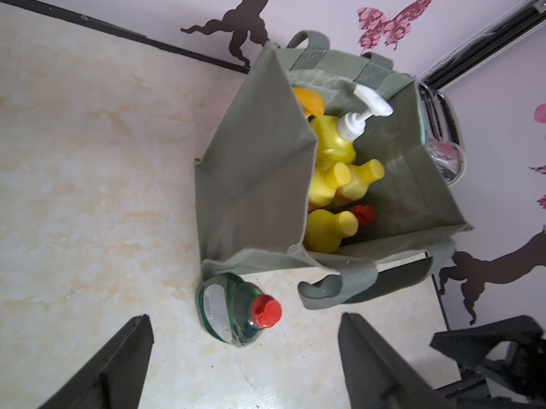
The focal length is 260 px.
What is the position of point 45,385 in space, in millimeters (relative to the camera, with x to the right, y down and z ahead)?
(-285, 212, 300)

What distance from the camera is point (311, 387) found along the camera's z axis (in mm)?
489

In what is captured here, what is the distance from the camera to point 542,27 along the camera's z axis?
64.4 cm

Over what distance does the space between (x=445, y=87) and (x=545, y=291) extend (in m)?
0.543

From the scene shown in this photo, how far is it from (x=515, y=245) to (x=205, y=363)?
0.750 m

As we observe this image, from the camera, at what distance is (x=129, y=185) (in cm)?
40.8

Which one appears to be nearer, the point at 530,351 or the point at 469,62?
the point at 530,351

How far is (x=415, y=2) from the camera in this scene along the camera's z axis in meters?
0.598

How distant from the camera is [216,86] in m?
0.560

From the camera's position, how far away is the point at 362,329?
0.291 feet

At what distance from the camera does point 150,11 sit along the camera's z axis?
480 mm

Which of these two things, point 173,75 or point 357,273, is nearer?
point 357,273

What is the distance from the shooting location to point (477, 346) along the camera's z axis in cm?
26.4

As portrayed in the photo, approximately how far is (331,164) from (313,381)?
37.0cm

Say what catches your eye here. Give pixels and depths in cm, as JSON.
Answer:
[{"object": "red cap", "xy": [364, 215], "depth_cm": 38.2}]

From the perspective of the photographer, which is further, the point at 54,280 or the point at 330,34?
the point at 330,34

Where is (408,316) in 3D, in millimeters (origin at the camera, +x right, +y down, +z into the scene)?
(317, 248, 668)

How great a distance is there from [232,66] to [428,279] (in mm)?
736
